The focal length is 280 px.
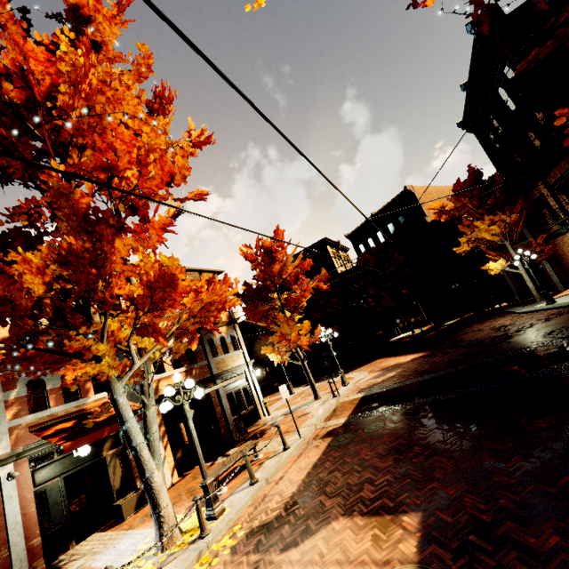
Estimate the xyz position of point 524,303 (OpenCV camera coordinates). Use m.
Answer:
(17.99, 1.44, 21.36)

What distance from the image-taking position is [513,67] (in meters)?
14.4

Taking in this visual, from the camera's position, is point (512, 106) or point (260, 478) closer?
point (260, 478)

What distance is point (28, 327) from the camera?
486cm

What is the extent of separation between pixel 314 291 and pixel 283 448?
80.6ft

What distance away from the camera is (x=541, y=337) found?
11.8 meters

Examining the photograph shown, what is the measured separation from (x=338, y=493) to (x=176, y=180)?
10.4 m

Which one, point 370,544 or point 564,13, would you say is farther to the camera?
point 564,13

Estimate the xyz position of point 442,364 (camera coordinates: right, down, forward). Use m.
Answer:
(7.63, 3.85, 13.76)

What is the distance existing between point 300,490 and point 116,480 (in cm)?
757

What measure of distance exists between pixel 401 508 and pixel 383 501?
440mm

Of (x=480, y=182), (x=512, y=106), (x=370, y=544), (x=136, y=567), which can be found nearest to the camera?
(x=370, y=544)

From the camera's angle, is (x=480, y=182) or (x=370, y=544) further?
(x=480, y=182)

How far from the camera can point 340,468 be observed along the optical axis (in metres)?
7.47

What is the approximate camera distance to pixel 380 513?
519cm

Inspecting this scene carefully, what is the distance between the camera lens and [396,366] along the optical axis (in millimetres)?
17344

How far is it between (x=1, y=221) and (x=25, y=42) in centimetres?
434

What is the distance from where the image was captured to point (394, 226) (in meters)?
32.8

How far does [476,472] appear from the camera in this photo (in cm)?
527

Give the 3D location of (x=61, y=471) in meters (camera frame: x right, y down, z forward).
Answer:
(-7.31, 6.14, 9.34)

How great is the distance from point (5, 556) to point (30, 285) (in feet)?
25.1

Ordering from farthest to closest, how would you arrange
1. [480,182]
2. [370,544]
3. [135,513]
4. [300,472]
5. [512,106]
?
[480,182], [512,106], [135,513], [300,472], [370,544]

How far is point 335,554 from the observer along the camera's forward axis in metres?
4.66
